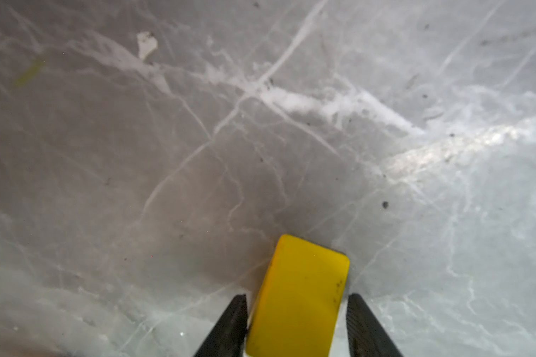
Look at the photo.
What distance separates the yellow block at (295, 314) from the camera?
a: 43 mm b: 84 mm c: 22 mm d: 165 mm
=> b
